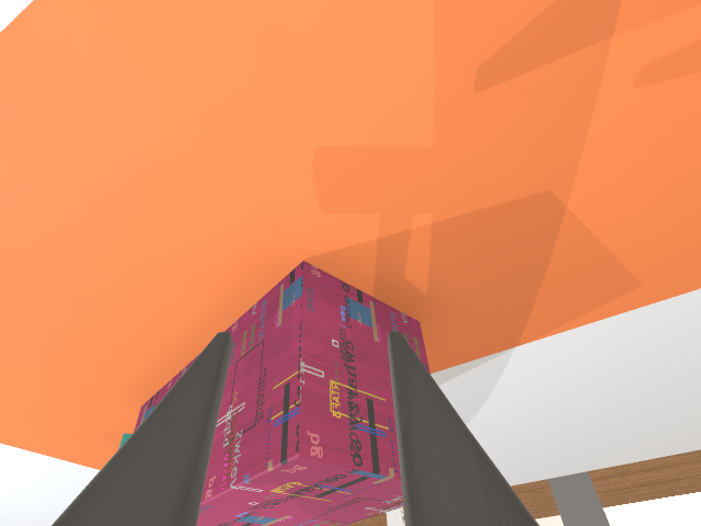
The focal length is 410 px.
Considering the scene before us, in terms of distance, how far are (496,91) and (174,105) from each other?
11.8 cm

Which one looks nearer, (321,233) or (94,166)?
(94,166)

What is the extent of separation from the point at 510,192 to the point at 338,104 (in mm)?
89

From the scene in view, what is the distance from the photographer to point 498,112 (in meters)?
0.159

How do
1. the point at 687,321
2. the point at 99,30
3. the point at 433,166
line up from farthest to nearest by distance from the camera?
1. the point at 687,321
2. the point at 433,166
3. the point at 99,30

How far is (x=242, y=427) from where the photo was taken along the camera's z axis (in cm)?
18.5

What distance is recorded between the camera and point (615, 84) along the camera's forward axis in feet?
0.505

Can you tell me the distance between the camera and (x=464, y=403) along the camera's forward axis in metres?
0.357

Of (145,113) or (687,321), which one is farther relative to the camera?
(687,321)

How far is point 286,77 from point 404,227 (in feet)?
0.288

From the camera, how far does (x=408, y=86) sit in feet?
0.491

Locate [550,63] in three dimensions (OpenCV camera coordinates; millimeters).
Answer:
(71, -71, 147)

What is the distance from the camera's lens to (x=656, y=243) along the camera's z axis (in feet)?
0.720

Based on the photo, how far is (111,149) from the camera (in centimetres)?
16.1

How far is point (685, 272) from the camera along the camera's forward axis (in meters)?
0.239

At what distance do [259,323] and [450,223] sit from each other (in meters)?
0.111

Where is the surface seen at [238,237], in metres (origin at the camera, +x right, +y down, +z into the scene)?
(-0.054, -0.012, 0.198)
